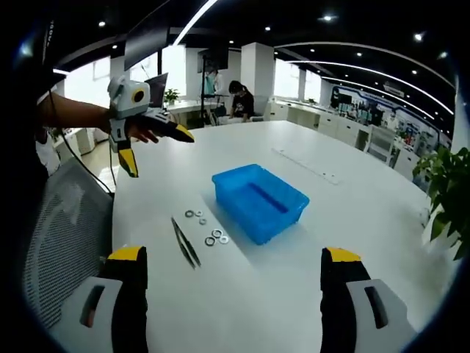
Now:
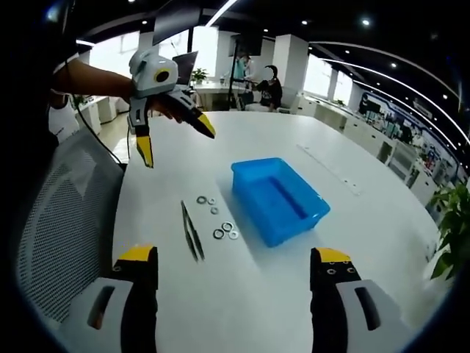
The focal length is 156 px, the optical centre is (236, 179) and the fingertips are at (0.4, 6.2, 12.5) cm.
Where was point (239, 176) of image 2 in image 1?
[221, 187]
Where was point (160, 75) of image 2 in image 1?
[137, 95]
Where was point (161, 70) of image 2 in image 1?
[138, 90]
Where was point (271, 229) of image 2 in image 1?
[257, 229]
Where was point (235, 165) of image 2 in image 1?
[215, 177]
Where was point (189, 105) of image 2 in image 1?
[165, 120]
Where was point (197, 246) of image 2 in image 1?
[192, 255]
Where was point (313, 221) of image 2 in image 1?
[297, 215]
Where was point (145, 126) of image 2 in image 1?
[127, 141]
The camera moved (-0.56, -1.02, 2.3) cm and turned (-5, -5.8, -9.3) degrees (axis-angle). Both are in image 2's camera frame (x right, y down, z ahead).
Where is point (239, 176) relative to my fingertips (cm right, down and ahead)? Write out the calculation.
Match in image 1: (221, 187)
Lens distortion: small
Corrected for the turn = (221, 187) rotated by (5, 5.8, 9.3) degrees = (237, 172)
Parallax in y = 172 − 176 = -4 px, too small to triangulate
Depth ≈ 27.4 cm
Right of the camera = (x − centre x) × depth / focal length = (239 − 236) × 27.4 / 156 = 0.5 cm
Down from the camera = (y − centre y) × depth / focal length = (176 − 179) × 27.4 / 156 = -0.5 cm
Offset = (right, down, depth) − fingertips = (0.5, -0.5, 27.4) − (0.4, 6.2, 12.5) = (0.1, -6.7, 14.9) cm
Between the fingers? no
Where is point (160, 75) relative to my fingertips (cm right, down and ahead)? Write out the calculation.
Match in image 1: (137, 95)
Lens distortion: too large to triangulate
Depth ≈ 18.0 cm
Right of the camera ≈ -11.8 cm
Down from the camera ≈ -16.2 cm
Offset = (right, down, depth) − fingertips = (-11.8, -16.2, 18.0) − (0.4, 6.2, 12.5) = (-12.2, -22.4, 5.5) cm
Between the fingers? no
